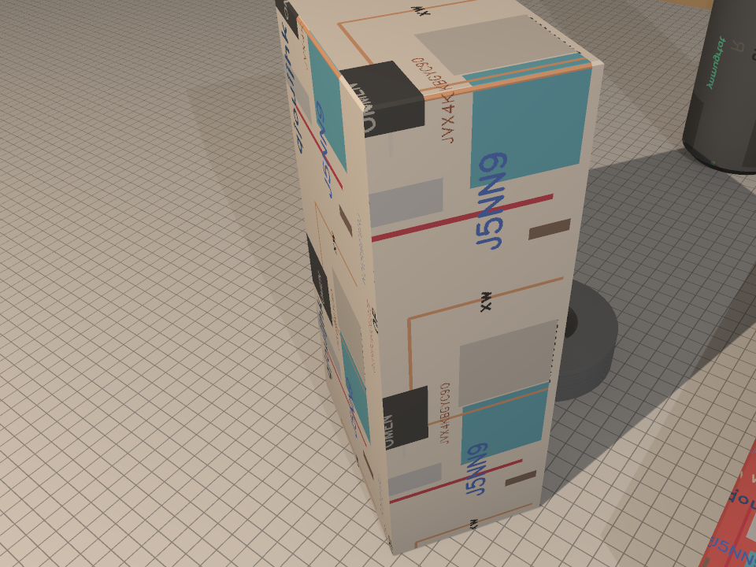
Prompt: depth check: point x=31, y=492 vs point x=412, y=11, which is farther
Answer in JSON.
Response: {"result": "point x=31, y=492"}

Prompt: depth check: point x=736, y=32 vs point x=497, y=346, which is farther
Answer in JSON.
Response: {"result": "point x=736, y=32"}

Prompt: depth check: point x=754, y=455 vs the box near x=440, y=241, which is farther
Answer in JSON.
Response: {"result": "point x=754, y=455"}

